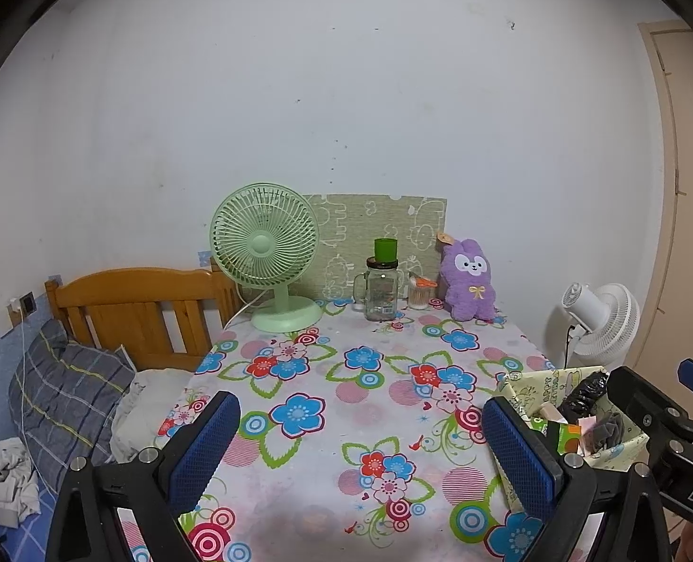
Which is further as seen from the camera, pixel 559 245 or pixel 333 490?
pixel 559 245

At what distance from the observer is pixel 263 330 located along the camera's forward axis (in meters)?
0.65

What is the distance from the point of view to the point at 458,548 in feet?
0.61

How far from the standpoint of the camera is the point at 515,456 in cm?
7.1

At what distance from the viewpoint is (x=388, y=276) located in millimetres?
656

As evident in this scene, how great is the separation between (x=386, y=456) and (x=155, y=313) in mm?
829

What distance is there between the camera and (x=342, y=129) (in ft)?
2.21

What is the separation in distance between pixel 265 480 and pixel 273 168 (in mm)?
684

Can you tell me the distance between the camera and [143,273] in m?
0.74

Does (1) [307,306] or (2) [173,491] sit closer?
(2) [173,491]

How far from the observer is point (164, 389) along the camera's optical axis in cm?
54.7

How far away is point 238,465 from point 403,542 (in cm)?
22.4

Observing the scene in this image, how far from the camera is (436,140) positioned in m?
0.68

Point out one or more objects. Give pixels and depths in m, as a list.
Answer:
- floral tablecloth (309, 520): 0.233 m
- white wall (356, 99): 0.645 m

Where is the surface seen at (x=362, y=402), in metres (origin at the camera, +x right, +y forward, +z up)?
(0.024, 0.422, -0.188)

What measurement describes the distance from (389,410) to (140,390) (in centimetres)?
65.4

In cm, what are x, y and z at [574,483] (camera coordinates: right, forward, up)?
(6.0, 4.4, -5.1)

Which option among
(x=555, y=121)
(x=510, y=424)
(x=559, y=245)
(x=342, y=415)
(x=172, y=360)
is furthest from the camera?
(x=172, y=360)
